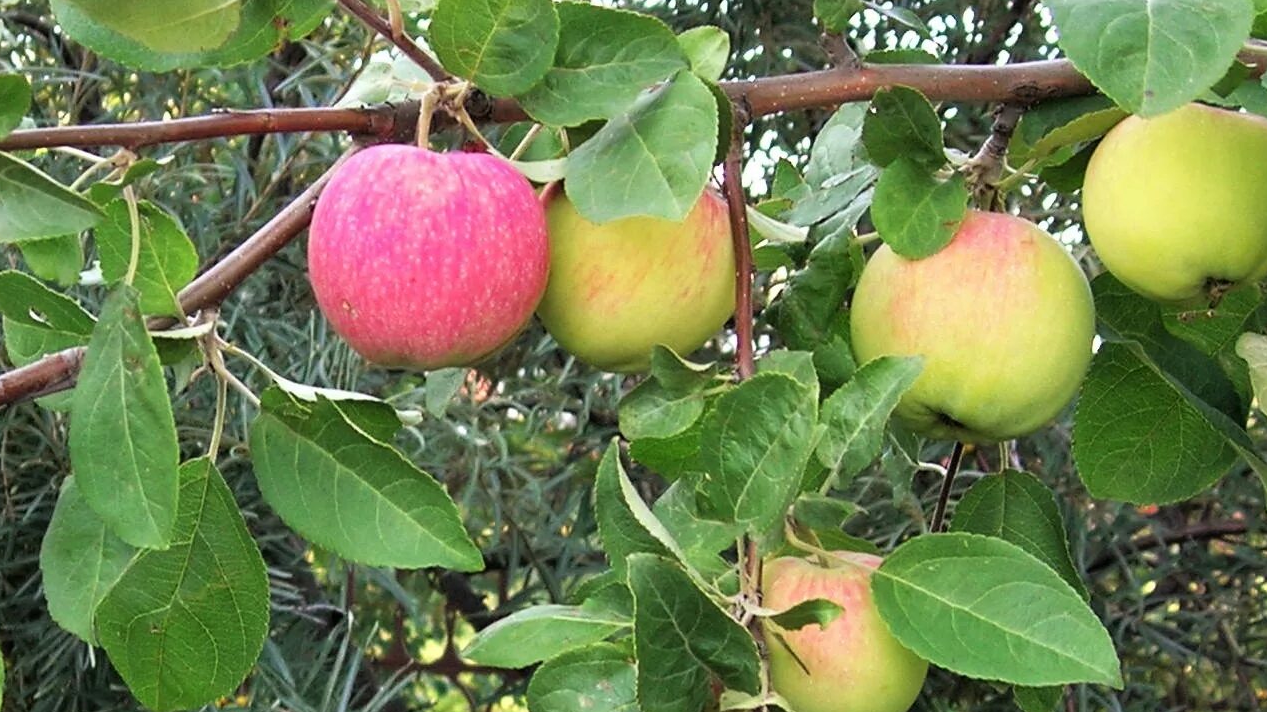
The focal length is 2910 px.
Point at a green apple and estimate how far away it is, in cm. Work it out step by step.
Position in the image: (980, 328)
Edges: (853, 312), (1094, 343)
Size in pixels = sqrt((1094 - 853)^2 + (343 - 312)^2) = 243 px
Physical size ≈ 7.4 cm
Depth = focal length * physical size / size in pixels = 2910 * 7.4 / 243 = 88.6 cm
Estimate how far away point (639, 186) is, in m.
0.82
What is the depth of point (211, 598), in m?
0.93
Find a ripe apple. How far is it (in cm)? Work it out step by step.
Position in the image: (428, 255)
Edges: (306, 252), (544, 258)
Size in pixels = sqrt((544 - 306)^2 + (258 - 252)^2) = 238 px
Physical size ≈ 7.2 cm
Depth = focal length * physical size / size in pixels = 2910 * 7.2 / 238 = 88.0 cm
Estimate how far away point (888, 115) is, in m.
0.87
